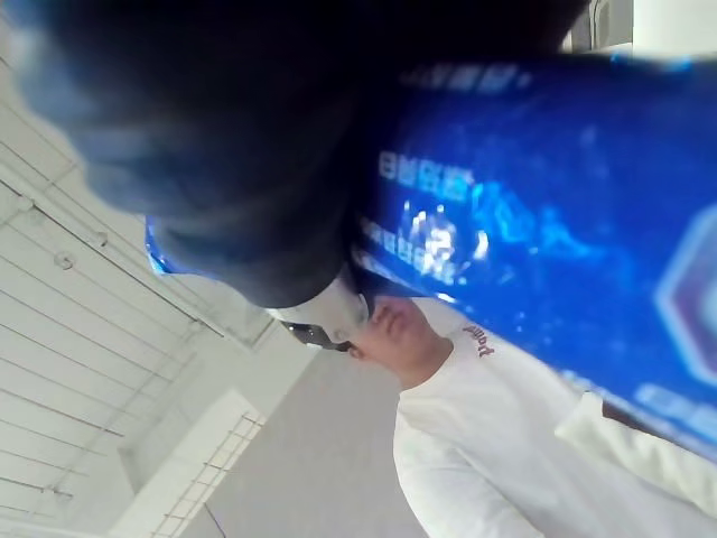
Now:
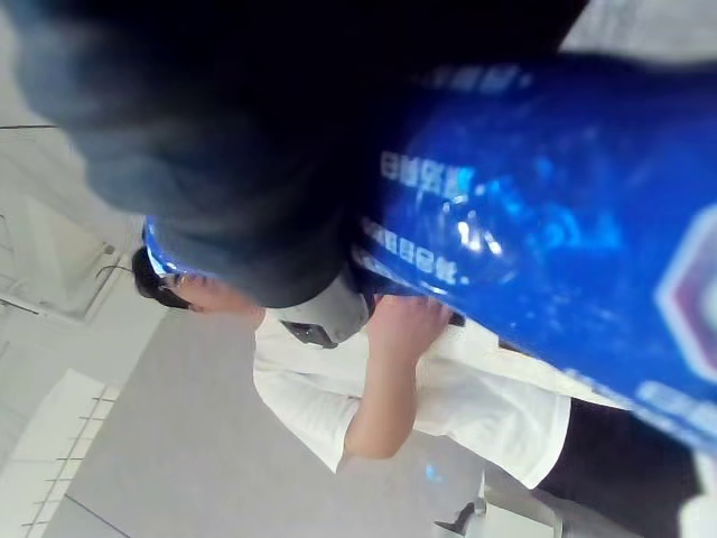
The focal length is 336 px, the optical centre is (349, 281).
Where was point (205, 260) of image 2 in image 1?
on the gripper
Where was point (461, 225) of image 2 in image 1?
moved
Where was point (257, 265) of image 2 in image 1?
on the gripper
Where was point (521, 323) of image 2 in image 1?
on the gripper
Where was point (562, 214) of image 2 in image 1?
moved
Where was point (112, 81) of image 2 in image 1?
on the gripper
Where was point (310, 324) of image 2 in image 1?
on the gripper
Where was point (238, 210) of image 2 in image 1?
on the gripper
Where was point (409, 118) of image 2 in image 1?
on the gripper
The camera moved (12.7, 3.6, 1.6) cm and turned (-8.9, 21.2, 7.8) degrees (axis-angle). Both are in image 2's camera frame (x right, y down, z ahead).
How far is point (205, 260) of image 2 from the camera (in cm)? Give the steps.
In image 1: it moves with the camera, so can't triangulate
Depth by eye ≈ 7.1 cm
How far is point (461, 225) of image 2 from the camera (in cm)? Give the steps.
In image 1: it moved, so can't triangulate
Depth by eye ≈ 5.8 cm
